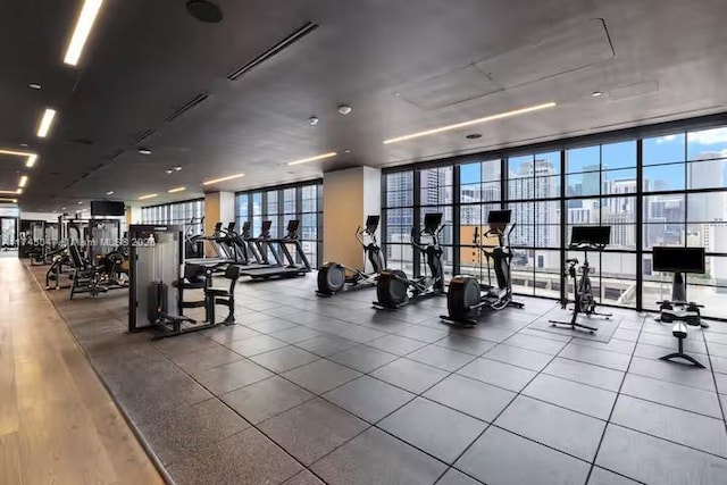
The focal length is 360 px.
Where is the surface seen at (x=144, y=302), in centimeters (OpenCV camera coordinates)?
(-308, 85, 502)

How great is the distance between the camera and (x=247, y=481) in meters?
2.00

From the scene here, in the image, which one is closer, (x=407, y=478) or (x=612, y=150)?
(x=407, y=478)

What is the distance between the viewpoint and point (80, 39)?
3248mm

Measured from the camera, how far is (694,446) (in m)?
2.34

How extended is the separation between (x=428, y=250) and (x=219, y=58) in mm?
5140

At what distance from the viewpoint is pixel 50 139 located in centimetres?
655

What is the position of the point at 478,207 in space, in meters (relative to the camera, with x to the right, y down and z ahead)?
(2.68, -0.82, 8.27)

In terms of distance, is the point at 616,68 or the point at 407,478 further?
the point at 616,68

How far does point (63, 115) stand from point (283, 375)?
5.20m

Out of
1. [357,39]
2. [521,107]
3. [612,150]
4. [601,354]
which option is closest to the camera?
[357,39]

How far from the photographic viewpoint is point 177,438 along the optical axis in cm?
239

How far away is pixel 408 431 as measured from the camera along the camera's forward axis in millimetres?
2504

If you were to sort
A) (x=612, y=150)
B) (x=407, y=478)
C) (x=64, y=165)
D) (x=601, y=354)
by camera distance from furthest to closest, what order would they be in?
(x=64, y=165), (x=612, y=150), (x=601, y=354), (x=407, y=478)

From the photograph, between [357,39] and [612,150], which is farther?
[612,150]

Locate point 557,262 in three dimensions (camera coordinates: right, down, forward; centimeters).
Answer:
(391, 41, 719)

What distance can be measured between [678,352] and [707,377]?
18.1 inches

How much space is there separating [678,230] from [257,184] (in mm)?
11775

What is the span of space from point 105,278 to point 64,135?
378 centimetres

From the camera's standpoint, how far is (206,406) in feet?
9.35

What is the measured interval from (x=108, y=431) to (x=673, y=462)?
3.72 metres

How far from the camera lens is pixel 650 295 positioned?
20.4ft

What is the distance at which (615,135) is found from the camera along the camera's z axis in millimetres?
6180
